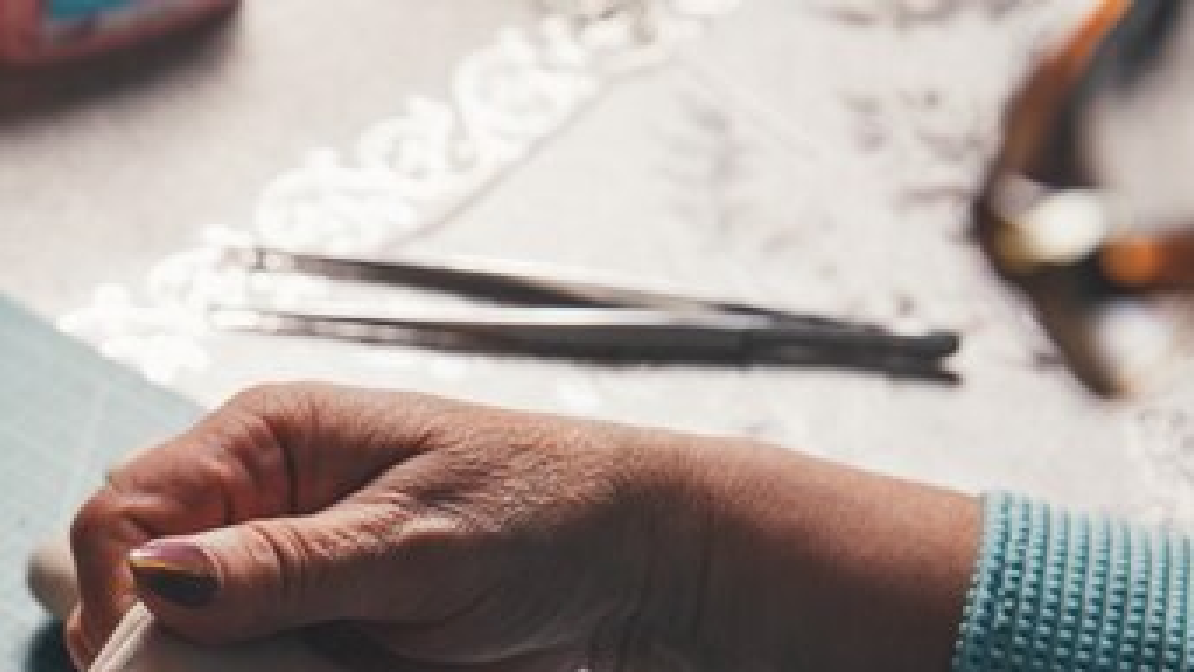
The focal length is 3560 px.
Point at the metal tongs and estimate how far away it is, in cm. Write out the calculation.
Location: (579, 316)
Edge pixels: (222, 309), (950, 351)
Apparent size = sqrt((950 - 222)^2 + (351 - 309)^2) = 729 px
Real size ≈ 18.9 cm
Distance from the camera = focal length * real size / apparent size = 3560 * 18.9 / 729 = 92.3 cm
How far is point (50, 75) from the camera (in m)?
0.985
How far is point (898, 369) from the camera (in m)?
0.926
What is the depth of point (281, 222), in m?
0.954
